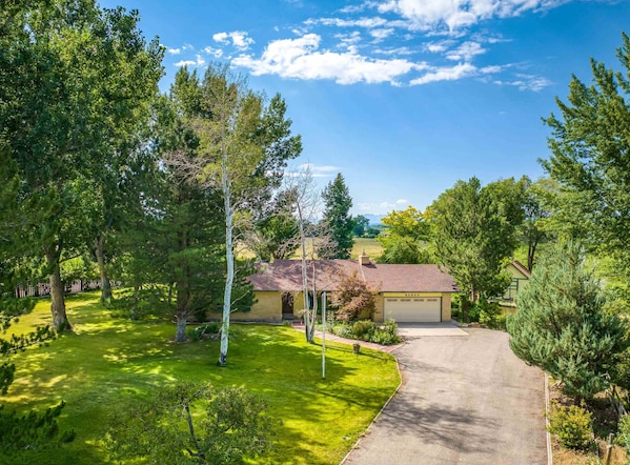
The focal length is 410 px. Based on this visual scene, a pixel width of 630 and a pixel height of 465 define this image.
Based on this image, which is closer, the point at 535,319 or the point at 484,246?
the point at 535,319

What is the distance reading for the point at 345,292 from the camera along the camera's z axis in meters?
30.5

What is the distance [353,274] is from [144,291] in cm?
1477

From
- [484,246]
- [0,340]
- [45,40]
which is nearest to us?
[0,340]

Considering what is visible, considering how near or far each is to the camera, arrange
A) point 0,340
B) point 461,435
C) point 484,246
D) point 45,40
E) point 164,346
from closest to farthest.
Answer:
point 0,340 → point 461,435 → point 45,40 → point 164,346 → point 484,246

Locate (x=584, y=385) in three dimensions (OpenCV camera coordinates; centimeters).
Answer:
(1007, 573, 1525)

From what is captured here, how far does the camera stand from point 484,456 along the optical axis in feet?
42.4

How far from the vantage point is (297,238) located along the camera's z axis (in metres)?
26.8

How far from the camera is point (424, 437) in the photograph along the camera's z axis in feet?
46.2

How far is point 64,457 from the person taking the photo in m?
11.6

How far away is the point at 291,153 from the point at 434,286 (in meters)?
19.5

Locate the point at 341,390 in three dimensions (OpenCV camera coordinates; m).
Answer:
(1.18, 7.09, 18.33)

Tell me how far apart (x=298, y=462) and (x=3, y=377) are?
26.5 ft

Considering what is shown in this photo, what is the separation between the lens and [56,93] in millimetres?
19363

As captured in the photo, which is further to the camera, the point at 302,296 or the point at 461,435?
the point at 302,296

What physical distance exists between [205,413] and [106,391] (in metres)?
4.41

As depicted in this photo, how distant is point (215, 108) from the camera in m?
20.4

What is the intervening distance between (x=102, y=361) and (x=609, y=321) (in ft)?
74.6

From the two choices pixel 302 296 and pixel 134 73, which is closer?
pixel 134 73

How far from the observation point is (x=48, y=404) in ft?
48.6

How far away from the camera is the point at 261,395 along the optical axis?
17.2 metres

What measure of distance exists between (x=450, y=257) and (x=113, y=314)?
91.1 feet

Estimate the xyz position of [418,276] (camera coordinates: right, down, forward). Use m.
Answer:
(8.98, 3.80, 35.64)
